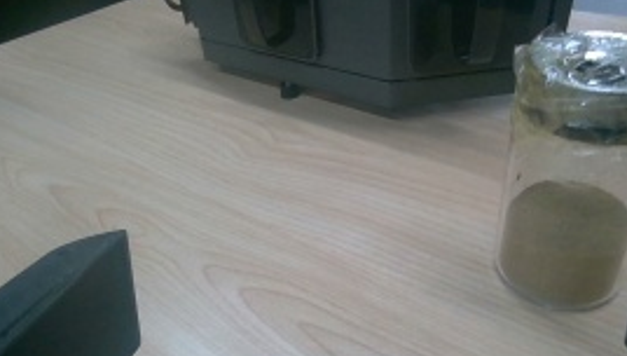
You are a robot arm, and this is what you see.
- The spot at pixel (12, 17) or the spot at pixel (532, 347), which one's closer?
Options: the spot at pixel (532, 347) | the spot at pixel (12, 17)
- the spot at pixel (532, 347)
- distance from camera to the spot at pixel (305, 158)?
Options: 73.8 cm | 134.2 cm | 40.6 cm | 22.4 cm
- 40.6 cm
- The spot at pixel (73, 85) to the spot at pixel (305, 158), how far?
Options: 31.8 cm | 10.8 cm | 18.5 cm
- 31.8 cm
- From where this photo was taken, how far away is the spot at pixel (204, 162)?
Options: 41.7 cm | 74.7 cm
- 41.7 cm
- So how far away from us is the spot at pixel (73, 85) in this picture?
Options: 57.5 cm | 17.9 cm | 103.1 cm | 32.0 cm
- 57.5 cm
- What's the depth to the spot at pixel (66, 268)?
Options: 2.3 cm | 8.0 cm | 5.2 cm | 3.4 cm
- 8.0 cm
